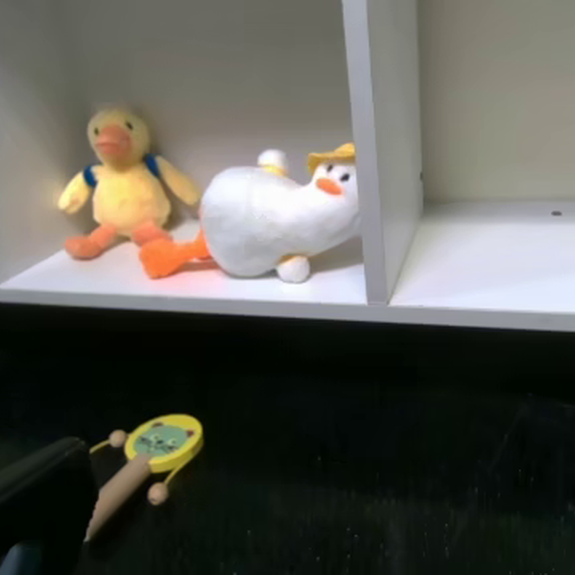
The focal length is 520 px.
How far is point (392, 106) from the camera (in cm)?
32.0
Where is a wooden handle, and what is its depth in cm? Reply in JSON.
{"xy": [117, 489], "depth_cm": 30.5}
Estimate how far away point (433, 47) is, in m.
0.43
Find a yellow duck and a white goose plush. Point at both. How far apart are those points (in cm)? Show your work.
Yellow duck: pixel (131, 202), depth ~ 44.8 cm
White goose plush: pixel (277, 221), depth ~ 34.3 cm
Difference across the image ~ 14.2 cm
Depth difference = 44.8 - 34.3 = 10.5 cm
Total distance = sqrt(difference across the image**2 + depth difference**2) = sqrt(14.2**2 + 10.5**2) = 17.7 cm
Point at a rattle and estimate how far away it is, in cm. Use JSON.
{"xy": [160, 446], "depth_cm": 33.7}
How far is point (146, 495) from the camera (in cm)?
31.7
